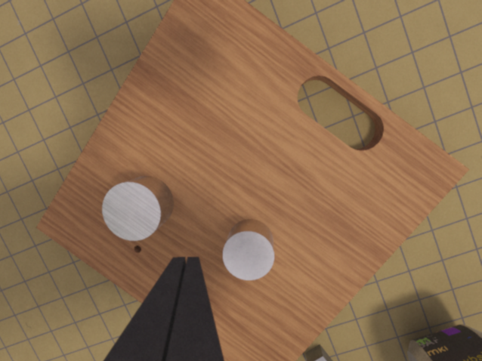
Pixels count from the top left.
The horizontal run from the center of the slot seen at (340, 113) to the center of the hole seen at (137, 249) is 14 cm.
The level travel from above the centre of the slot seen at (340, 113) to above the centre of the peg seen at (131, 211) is 11 cm.
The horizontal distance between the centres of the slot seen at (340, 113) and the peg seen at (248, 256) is 8 cm.
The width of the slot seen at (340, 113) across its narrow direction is 2 cm.
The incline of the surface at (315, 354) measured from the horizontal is 90 degrees.
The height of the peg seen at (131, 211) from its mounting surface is 2 cm.
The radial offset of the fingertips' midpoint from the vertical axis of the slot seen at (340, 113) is 9 cm.
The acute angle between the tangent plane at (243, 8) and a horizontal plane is 0 degrees.
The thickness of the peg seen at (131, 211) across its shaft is 3 cm.
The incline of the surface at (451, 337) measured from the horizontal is 74 degrees.
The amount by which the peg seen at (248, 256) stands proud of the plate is 2 cm.
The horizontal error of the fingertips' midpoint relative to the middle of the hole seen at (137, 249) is 5 cm.
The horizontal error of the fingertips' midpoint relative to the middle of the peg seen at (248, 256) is 2 cm.
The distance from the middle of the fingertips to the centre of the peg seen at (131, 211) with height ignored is 4 cm.
